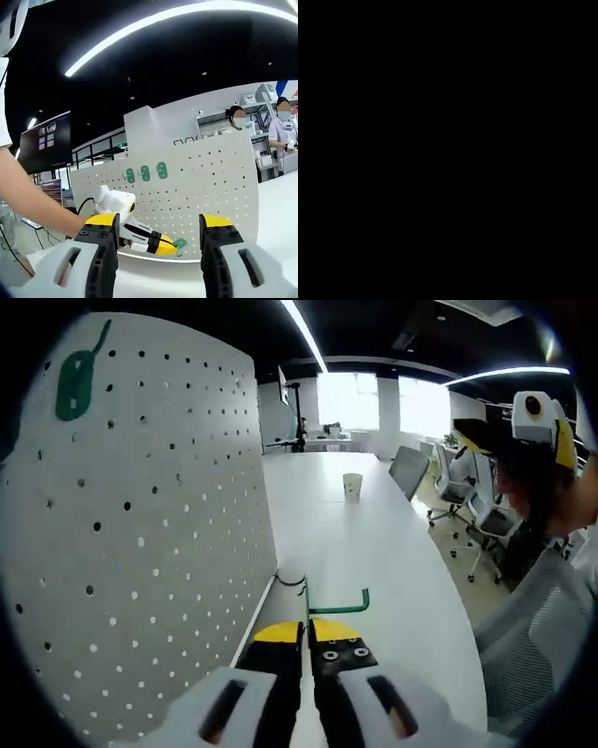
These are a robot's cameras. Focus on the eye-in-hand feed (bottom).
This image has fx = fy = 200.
**camera distance: the long white table @ (x=373, y=542) less than the spot at pixel (x=232, y=647)? Format: JSON**
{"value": false}

**How far away does the spot at pixel (x=215, y=563) sit from the point where this was shot? Measure in inches. Format: JSON**
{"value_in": 7.3}

**What's the range from the camera to the paper cup @ (x=352, y=487)? Measure in inches. Format: JSON**
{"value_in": 25.4}

**In terms of distance to the camera, which is greater: the spot at pixel (x=413, y=501) or the white perforated mounting plate @ (x=140, y=524)? Format: JSON**
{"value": "spot at pixel (x=413, y=501)"}

**Tell me the distance from the viewpoint to the spot at pixel (x=346, y=434). Measure in inches. Format: JSON**
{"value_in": 129.8}

**Depth reading at the spot at pixel (x=248, y=378)? Measure in inches. Format: JSON**
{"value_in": 7.9}

**How do the spot at pixel (x=430, y=557) and the spot at pixel (x=247, y=553) compare, which is closer to the camera? Format: JSON**
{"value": "spot at pixel (x=247, y=553)"}

